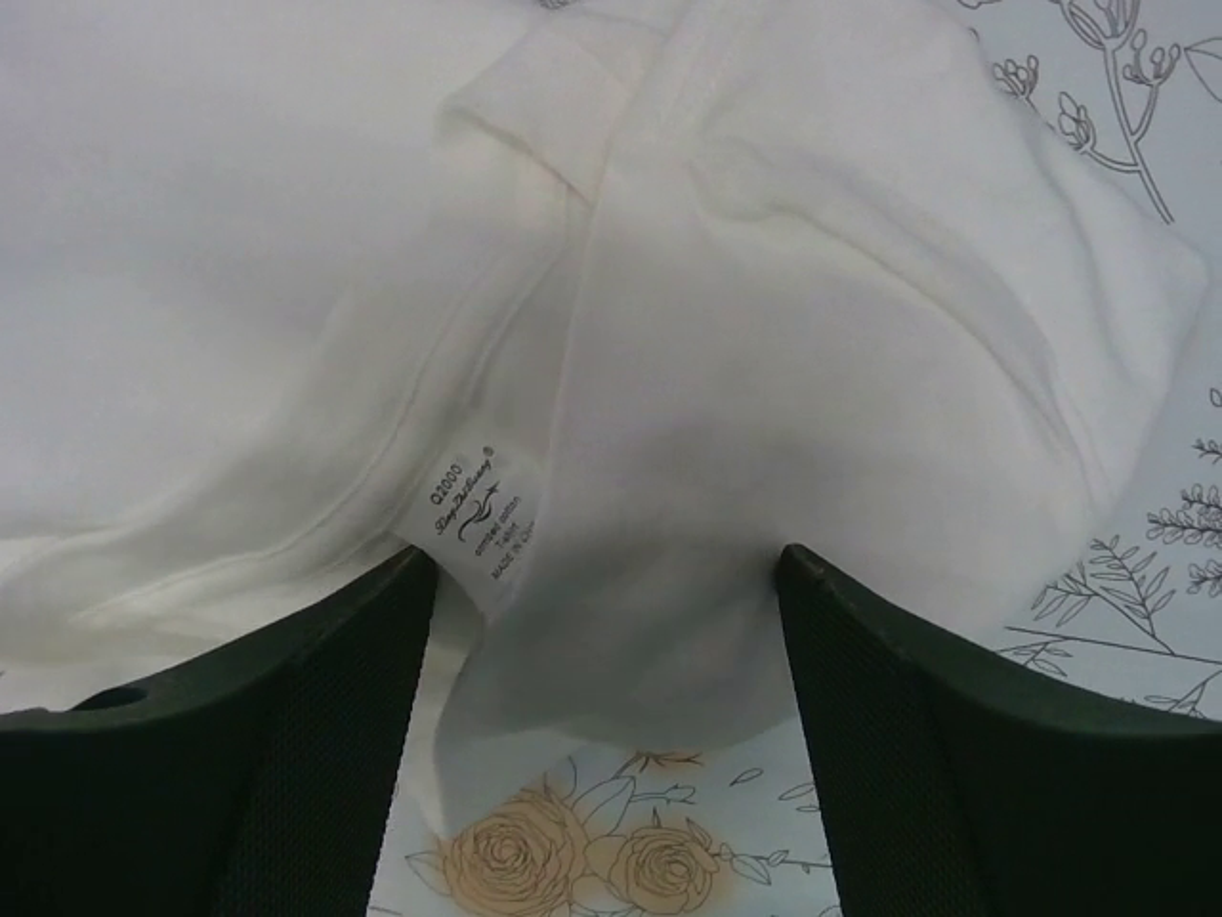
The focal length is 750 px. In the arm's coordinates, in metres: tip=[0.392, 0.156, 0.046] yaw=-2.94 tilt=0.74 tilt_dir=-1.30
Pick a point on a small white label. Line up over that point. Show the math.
Small white label: at (468, 516)
Spot straight below the gripper: (605, 562)
Error right in the image ≈ -0.027 m
Error up in the image ≈ 0.010 m
Image right, in the arm's axes = (cos(yaw), sin(yaw)) = (cos(-2.94), sin(-2.94)) = (-0.980, -0.200)
Image up, in the arm's axes = (-sin(yaw), cos(yaw)) = (0.200, -0.980)
Move = error right × image right + error up × image up = -0.027 × (-0.980, -0.200) + 0.010 × (0.200, -0.980) = (0.028, -0.004) m
Goal = tip + move = (0.392, 0.156) + (0.028, -0.004) = (0.420, 0.152) m
Distance to move = √(0.028² + (-0.004)²) = 0.028 m
Already lined up (within 0.02 m)? 0.028 ≥ 0.02, so no
